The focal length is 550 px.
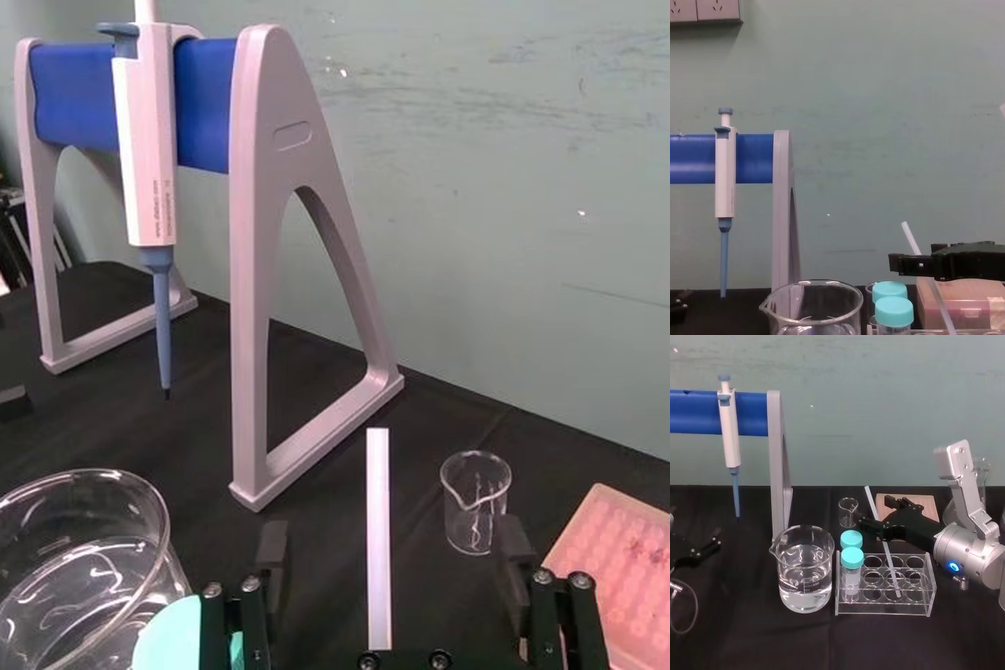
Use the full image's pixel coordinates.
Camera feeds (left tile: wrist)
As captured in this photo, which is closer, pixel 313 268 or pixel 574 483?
pixel 574 483

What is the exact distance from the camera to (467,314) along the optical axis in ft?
2.474

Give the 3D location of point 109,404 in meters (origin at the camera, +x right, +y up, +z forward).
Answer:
(-0.196, -0.060, 0.486)

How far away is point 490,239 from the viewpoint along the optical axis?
67.0 centimetres

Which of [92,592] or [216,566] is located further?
[216,566]

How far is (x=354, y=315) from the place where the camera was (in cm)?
42.0

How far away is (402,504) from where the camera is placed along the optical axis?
358mm

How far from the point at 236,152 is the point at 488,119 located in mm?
407

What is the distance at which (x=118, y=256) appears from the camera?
1.442m

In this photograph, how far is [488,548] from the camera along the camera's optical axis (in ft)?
1.028

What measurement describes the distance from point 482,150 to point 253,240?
0.417 meters

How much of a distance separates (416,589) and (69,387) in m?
0.373

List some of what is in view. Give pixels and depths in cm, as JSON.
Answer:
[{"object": "rod", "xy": [378, 504], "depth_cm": 16.3}]

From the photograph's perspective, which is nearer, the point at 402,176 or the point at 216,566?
the point at 216,566

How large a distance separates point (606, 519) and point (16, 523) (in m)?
0.273

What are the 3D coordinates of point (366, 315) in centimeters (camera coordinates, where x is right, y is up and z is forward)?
(2.4, 1.4, 41.3)

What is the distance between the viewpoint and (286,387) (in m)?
0.485

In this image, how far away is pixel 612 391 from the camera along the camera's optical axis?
65.7 centimetres
